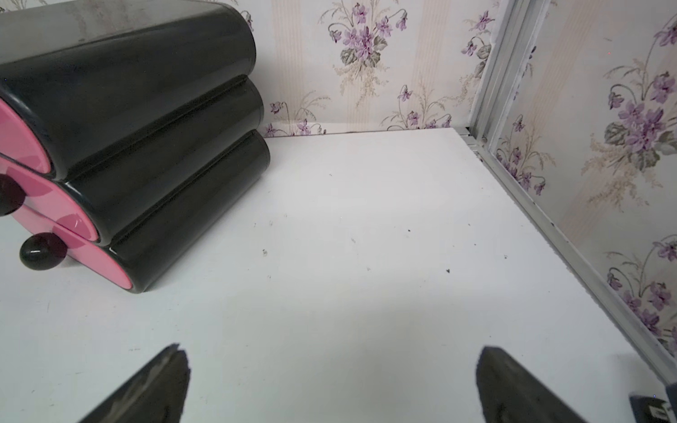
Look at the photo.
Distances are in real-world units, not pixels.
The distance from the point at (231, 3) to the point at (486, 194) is 40cm.
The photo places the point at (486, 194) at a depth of 38cm.
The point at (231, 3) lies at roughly 38cm from the camera.
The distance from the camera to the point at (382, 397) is 23cm.
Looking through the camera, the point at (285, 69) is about 44cm away.
